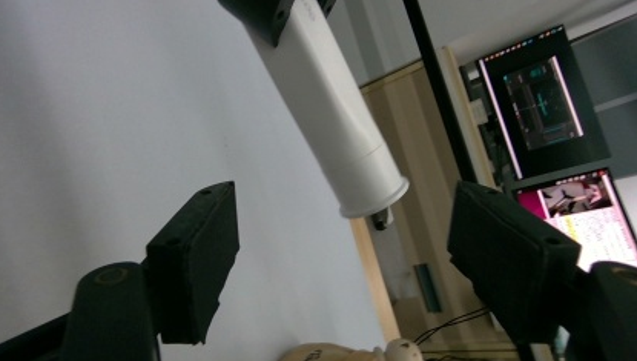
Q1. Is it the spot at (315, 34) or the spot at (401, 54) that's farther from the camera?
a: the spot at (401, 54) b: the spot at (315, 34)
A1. a

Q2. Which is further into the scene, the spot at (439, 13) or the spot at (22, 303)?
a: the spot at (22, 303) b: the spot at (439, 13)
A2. b

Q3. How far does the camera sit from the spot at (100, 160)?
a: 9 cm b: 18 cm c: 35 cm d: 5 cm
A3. b

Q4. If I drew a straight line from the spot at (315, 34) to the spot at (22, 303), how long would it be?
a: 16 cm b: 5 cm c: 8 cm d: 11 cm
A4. a

